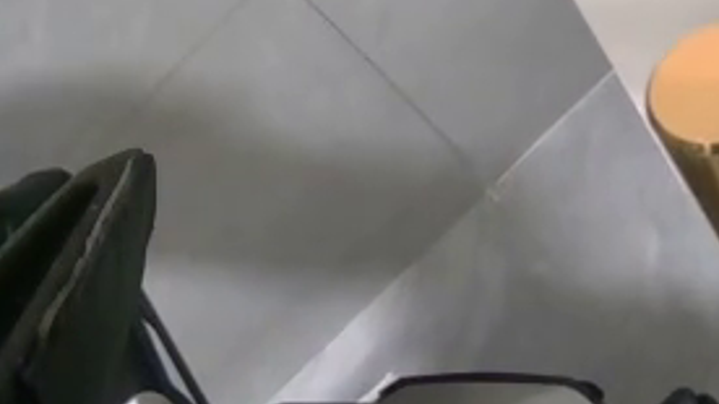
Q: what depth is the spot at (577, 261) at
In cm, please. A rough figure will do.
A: The camera is 85 cm from the spot at (577, 261).
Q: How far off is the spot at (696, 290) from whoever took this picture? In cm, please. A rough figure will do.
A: The spot at (696, 290) sits about 76 cm away.
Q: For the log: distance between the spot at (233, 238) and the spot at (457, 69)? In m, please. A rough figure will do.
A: Around 0.25 m.
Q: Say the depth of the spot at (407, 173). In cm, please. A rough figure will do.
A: 80 cm or so.
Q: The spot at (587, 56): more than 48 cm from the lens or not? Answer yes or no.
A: yes
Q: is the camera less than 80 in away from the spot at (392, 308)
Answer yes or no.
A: yes
